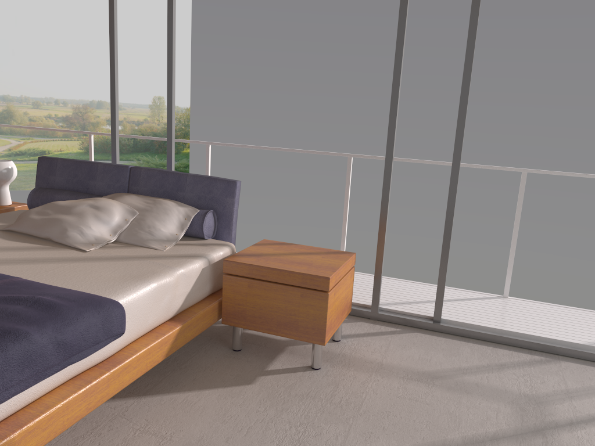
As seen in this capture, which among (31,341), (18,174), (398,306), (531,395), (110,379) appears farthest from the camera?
(18,174)

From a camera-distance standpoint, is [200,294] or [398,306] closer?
[200,294]

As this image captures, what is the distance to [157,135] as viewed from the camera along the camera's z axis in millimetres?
23001

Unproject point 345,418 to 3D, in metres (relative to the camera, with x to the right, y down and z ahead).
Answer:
(0.23, 0.92, 2.43)

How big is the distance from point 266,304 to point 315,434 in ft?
2.56

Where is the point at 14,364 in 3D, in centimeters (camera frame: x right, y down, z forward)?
(-94, 47, 170)

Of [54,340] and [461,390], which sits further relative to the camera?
[461,390]

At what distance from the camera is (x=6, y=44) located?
1947 cm

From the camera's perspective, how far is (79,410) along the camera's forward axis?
1.98 metres

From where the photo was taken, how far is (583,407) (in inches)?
104

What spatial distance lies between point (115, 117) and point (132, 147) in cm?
1955

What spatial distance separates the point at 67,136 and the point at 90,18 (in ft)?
15.9

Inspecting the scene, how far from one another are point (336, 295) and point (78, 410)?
141 cm

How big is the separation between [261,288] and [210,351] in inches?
20.8

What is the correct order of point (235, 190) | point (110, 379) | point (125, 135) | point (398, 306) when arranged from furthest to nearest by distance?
1. point (125, 135)
2. point (398, 306)
3. point (235, 190)
4. point (110, 379)

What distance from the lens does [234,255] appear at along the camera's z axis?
2.99 m

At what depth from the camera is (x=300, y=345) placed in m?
3.16

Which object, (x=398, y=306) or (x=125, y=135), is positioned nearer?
(x=398, y=306)

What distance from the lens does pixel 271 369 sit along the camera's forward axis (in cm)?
285

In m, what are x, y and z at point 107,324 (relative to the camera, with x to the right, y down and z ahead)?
(-0.77, 0.42, 2.10)

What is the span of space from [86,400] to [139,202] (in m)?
1.54

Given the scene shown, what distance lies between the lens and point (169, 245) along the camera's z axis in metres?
3.04

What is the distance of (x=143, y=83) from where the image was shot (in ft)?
73.0
